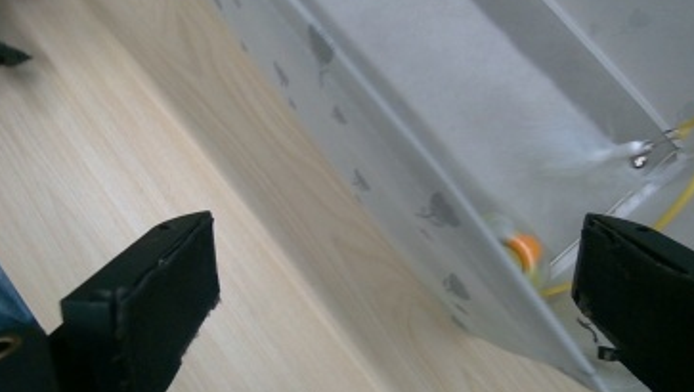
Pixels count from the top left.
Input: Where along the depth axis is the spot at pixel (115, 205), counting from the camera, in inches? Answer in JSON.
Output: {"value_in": 14.6}
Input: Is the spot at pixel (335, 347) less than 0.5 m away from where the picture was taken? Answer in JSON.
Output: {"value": true}
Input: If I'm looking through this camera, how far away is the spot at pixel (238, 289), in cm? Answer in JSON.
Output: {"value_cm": 35.9}
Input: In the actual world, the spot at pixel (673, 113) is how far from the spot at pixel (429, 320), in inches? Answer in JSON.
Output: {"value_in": 11.5}
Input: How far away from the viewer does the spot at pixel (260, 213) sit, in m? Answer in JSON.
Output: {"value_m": 0.371}
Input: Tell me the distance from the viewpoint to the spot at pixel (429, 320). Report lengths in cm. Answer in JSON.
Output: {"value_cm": 35.5}
